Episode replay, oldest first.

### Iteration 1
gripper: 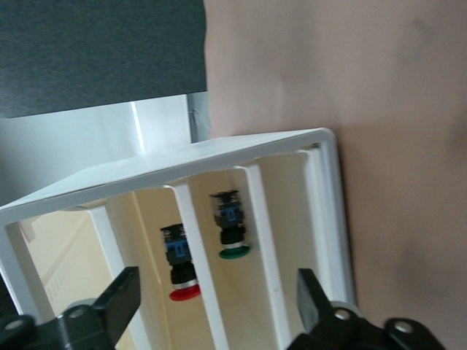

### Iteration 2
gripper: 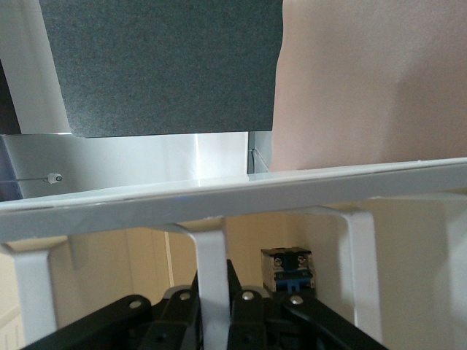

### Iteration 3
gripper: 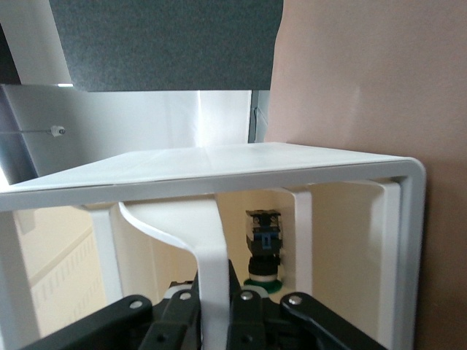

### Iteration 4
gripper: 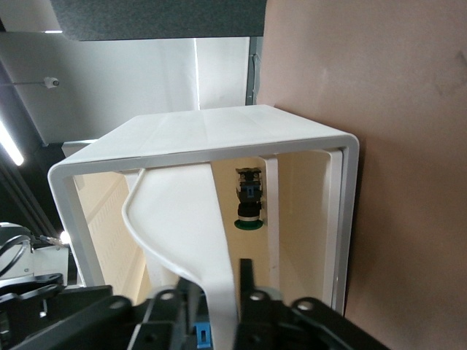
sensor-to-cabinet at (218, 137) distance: 300 mm
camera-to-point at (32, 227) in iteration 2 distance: 101 mm
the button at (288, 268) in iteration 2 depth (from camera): 194 mm
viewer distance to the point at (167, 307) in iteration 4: 112 mm
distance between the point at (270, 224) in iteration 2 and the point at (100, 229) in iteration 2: 148 mm
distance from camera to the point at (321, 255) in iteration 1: 304 mm
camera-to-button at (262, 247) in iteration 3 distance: 270 mm
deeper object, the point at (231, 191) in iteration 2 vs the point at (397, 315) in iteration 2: The point at (397, 315) in iteration 2
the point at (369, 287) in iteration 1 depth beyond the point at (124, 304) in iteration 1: 155 mm
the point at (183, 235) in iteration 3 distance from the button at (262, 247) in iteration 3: 150 mm
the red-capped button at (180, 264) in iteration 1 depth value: 294 mm
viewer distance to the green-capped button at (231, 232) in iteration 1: 335 mm
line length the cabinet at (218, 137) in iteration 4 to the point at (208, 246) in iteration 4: 173 mm
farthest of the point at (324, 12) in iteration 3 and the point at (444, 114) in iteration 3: The point at (324, 12) in iteration 3
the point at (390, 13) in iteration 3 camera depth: 235 mm
